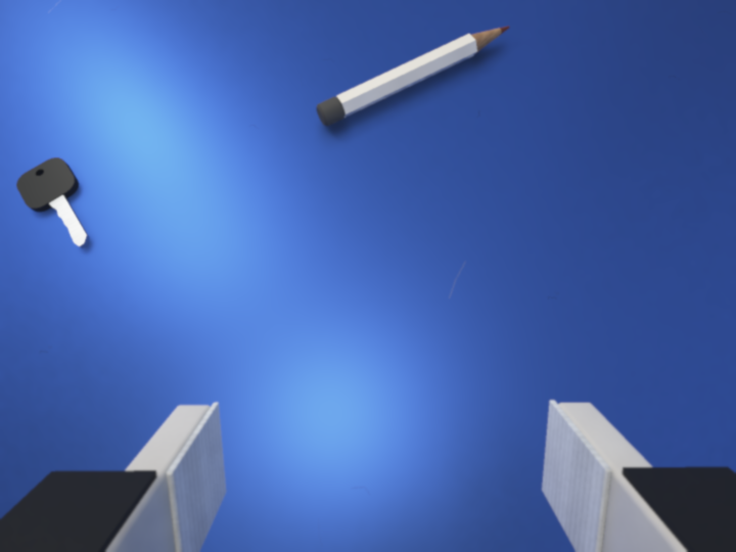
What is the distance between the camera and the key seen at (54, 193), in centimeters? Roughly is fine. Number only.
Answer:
20
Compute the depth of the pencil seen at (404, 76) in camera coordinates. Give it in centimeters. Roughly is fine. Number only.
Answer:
21
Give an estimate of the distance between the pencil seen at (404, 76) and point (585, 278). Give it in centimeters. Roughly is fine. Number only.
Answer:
12
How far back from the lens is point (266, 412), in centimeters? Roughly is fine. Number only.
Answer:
16
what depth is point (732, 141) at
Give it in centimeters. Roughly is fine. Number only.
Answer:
20
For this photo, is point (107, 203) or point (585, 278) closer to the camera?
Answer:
point (585, 278)
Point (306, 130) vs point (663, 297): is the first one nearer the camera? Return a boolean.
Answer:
False
